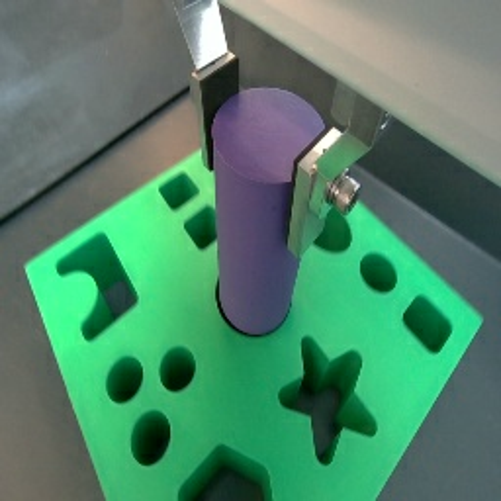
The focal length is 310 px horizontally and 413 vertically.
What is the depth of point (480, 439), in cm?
21.5
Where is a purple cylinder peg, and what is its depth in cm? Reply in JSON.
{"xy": [259, 134], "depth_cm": 13.4}
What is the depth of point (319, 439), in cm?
21.1
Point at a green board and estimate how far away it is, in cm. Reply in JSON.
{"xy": [165, 396], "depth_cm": 17.8}
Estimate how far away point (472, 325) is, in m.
0.201
